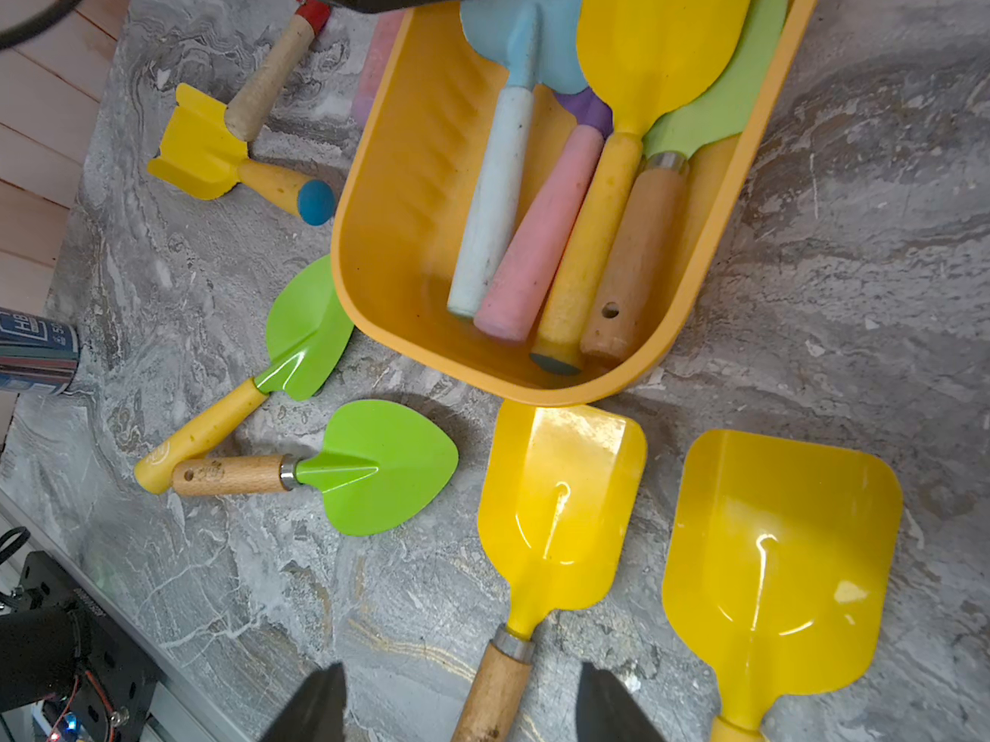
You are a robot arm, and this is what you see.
**Leave the leftmost of the two items and take the other. Which one gets taken, the yellow shovel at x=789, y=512 or the white handle at x=496, y=194?**
the yellow shovel

**Which way in the image would the yellow shovel need to slide to cover the white handle at x=496, y=194, left or right?**
left

**If the gripper must move toward the wooden handle at x=642, y=240, should it shift left or right in the camera image?**
right

